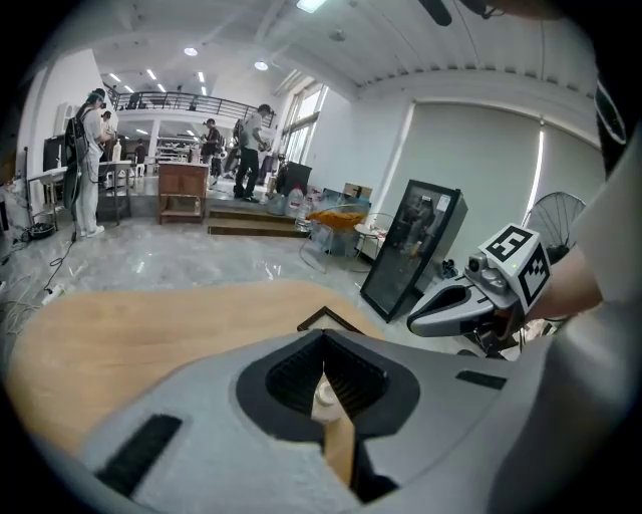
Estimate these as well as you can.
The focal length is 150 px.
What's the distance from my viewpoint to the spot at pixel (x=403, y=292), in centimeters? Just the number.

101.9

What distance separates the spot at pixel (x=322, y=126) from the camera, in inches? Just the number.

115.0

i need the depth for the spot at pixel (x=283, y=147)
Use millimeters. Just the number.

5220

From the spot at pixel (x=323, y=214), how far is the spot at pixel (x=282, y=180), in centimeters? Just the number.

179.3

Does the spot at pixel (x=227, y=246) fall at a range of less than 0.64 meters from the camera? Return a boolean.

false

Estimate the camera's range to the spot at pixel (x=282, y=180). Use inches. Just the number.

102.9

